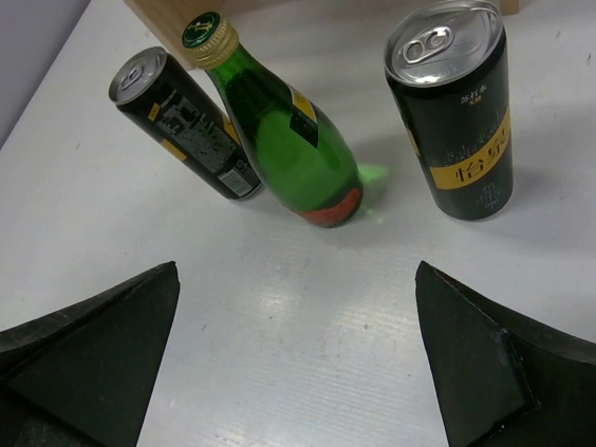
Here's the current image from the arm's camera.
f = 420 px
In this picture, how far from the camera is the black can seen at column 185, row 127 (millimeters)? Roughly 323 mm
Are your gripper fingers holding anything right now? No, my gripper fingers are open and empty.
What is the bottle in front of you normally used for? Holding a drink
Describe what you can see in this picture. Two dark drink cans and a green bottle stand on a white surface, with the two dark fingers of my open gripper in the foreground.
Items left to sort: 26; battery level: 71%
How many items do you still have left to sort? I have 26 items left to sort.
